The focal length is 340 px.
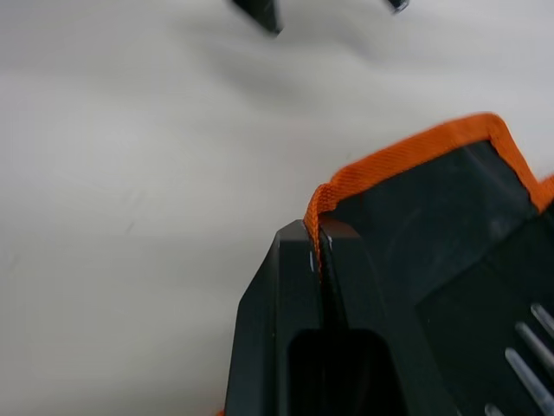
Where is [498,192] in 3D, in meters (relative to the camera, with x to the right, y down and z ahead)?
(0.089, -0.005, 0.135)

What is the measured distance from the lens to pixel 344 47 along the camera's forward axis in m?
0.191

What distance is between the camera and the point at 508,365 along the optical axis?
4.14 inches

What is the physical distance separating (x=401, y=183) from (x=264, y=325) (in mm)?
83

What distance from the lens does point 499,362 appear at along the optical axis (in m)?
0.105

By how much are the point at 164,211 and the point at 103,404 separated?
6.1 cm

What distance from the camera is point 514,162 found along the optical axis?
0.477ft

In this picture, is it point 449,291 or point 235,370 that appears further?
point 449,291

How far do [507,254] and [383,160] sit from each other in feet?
0.191

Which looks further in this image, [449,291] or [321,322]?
[449,291]

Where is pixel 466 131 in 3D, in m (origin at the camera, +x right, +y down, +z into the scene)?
(0.083, -0.032, 0.147)

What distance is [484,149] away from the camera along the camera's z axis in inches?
5.75

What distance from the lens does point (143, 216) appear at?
0.120 m

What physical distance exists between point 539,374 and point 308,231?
8.9cm

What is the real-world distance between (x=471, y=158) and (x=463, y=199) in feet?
0.080

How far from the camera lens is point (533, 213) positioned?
13.5cm

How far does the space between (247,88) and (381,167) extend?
77 mm

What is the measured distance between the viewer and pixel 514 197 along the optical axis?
0.448ft

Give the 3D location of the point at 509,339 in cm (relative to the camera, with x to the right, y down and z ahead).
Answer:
(7.6, 4.4, 10.9)

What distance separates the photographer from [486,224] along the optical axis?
0.127 metres
